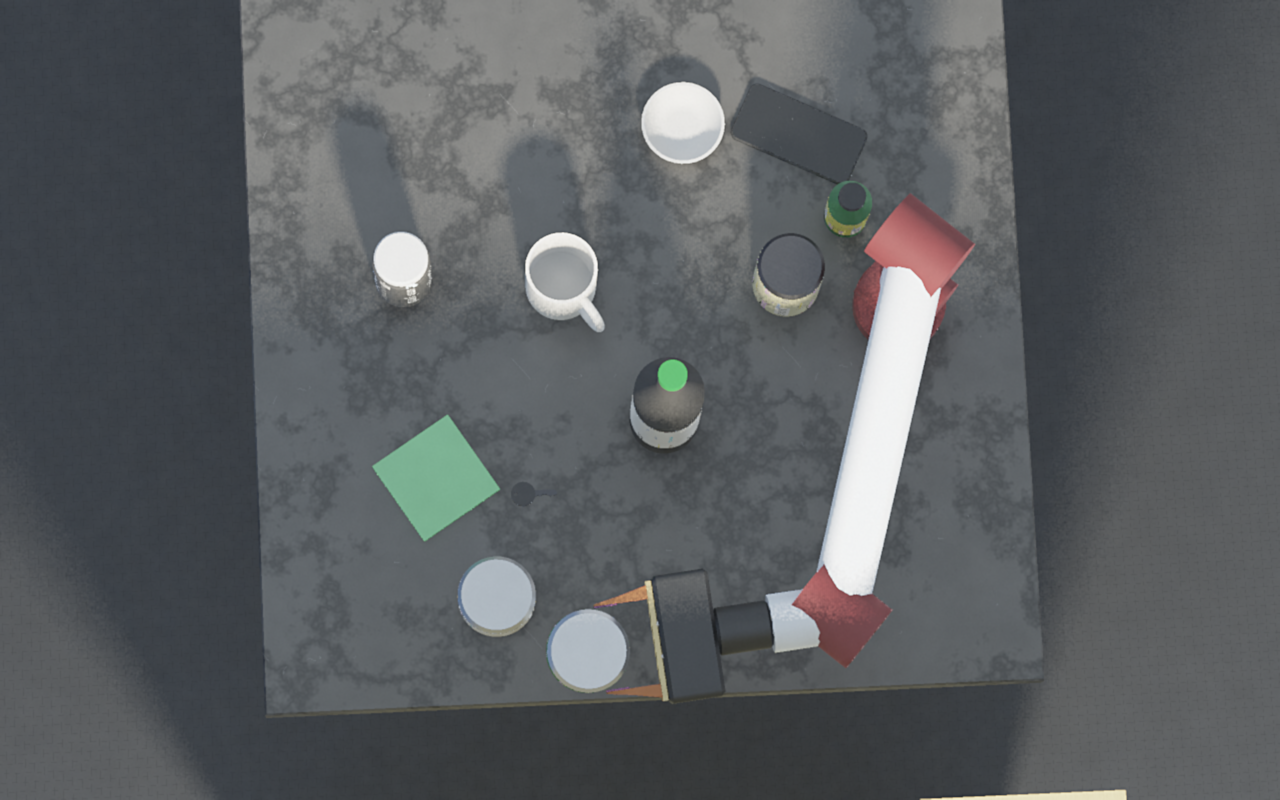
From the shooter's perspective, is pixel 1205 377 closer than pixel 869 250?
No

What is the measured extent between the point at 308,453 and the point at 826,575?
0.676 meters

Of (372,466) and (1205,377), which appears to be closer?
(372,466)

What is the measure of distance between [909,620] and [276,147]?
2.876 ft

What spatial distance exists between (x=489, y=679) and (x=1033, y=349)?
1.287 meters

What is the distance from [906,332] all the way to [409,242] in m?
0.602

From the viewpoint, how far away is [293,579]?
5303 millimetres

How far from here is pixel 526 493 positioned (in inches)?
209.54

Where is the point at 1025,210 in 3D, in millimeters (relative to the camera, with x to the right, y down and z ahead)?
(506, -249, 6350)

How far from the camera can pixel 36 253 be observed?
630.6cm

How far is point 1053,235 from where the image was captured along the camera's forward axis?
6.345 metres

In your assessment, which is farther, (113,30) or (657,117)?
(113,30)

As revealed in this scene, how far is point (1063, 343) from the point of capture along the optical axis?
6.322 metres

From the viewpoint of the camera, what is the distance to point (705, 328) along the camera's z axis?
17.587 feet

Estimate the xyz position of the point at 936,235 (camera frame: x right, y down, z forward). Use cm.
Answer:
(30.3, -16.8, 494.5)

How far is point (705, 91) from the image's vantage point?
211.67 inches

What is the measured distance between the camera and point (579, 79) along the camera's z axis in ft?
17.724
